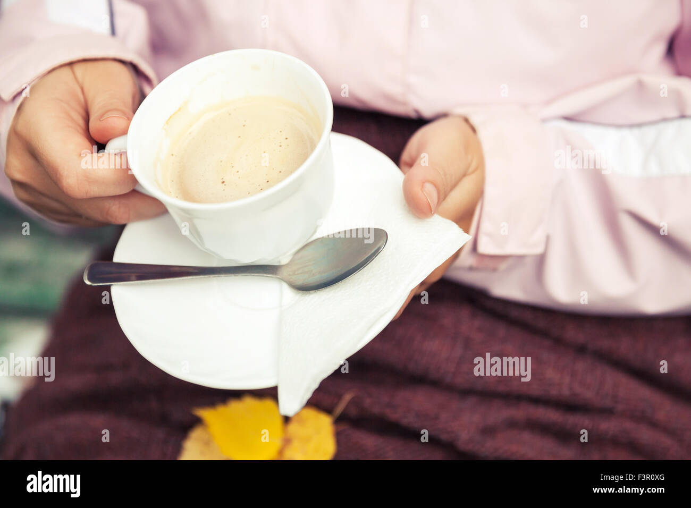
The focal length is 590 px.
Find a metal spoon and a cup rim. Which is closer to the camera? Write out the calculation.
Metal spoon: at (294, 273), depth ≈ 27.2 cm
Cup rim: at (251, 197), depth ≈ 22.4 cm
Depths: 22.4 < 27.2
Closer: cup rim
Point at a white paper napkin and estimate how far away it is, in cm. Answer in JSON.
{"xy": [365, 289], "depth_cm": 25.4}
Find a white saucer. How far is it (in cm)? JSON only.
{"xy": [204, 307], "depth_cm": 27.3}
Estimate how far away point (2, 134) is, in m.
0.32
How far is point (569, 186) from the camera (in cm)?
33.2
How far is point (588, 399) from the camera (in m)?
0.32
